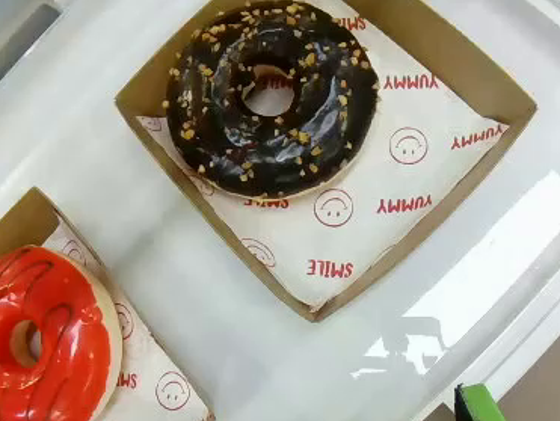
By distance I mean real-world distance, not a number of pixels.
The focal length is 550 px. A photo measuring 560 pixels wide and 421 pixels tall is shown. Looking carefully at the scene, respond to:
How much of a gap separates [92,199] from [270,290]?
10.7 cm

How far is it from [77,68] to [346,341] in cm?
20.4

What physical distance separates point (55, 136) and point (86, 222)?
0.055m

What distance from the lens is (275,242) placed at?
0.810 feet

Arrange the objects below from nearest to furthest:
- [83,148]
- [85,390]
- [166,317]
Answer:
[85,390] → [166,317] → [83,148]

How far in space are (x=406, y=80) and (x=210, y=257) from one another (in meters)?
0.124

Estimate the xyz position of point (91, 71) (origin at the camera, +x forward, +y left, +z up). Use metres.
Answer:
(0.284, 0.103, 0.078)

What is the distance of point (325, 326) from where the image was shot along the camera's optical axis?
0.235 metres

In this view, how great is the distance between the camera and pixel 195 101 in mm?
232

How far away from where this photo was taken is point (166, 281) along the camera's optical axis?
25.3 cm

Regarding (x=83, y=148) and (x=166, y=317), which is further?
(x=83, y=148)

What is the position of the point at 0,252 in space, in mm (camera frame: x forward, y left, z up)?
(251, 140, -20)

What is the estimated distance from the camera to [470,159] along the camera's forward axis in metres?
0.237

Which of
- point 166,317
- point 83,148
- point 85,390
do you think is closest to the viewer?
point 85,390

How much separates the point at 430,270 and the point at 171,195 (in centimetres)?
12.6

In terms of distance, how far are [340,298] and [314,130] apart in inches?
2.84

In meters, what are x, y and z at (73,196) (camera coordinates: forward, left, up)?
(0.271, 0.107, 0.008)

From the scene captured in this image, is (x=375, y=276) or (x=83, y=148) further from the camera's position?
(x=83, y=148)

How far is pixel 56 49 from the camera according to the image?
0.942ft

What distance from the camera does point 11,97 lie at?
28.6 centimetres

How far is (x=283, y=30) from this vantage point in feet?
0.764

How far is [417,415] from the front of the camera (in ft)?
0.663
